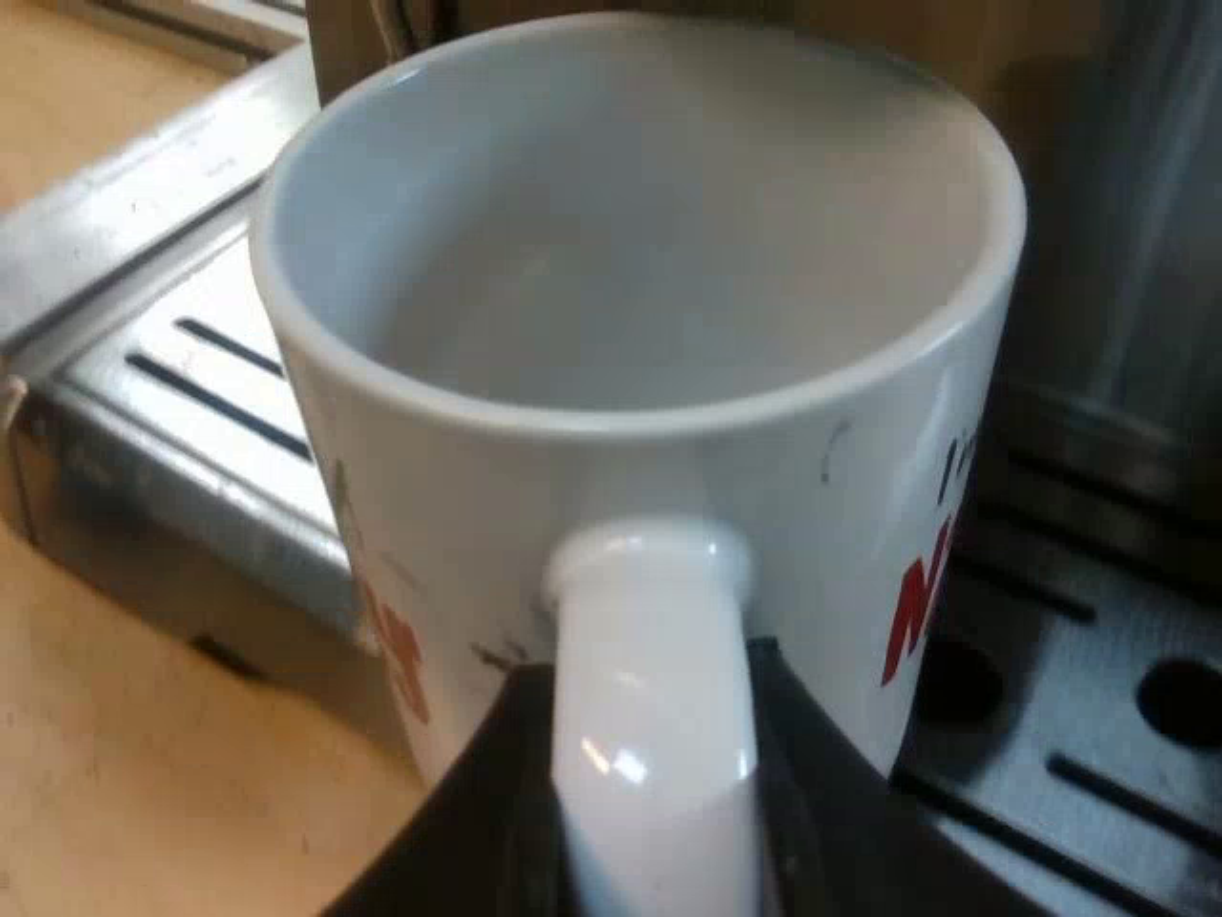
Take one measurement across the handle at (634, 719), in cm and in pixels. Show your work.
True size ~ 1.5 cm
Opposite edges: (554, 722), (751, 715)
Size in the image = sqrt((751 - 554)**2 + (722 - 715)**2) = 197 px
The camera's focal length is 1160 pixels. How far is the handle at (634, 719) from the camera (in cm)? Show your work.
Depth = focal length * true size / size in the image = 1160 * 1.5 / 197 = 8.8 cm
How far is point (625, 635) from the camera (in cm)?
9.7
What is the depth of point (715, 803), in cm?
8.7
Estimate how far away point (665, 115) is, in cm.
16.0
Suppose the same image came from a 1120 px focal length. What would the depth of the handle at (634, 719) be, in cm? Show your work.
Depth = focal length * true size / size in the image = 1120 * 1.5 / 197 = 8.5 cm
